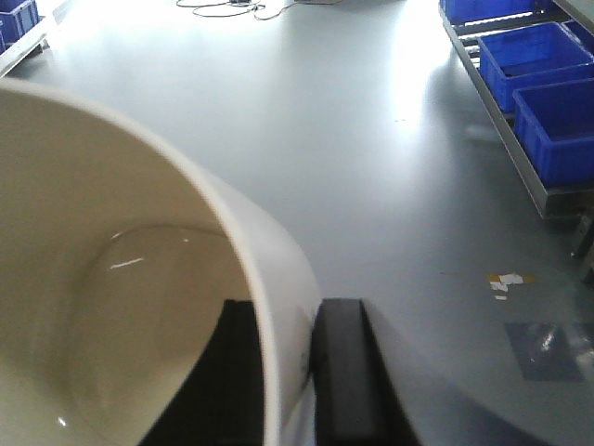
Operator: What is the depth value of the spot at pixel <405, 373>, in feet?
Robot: 0.3 ft
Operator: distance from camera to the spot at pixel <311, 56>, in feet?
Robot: 8.8 ft
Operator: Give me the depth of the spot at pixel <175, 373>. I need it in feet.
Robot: 0.6 ft
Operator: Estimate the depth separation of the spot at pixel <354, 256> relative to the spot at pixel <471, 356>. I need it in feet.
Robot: 0.9 ft
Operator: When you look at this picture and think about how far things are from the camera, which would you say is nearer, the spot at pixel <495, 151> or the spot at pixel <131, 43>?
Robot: the spot at pixel <495, 151>
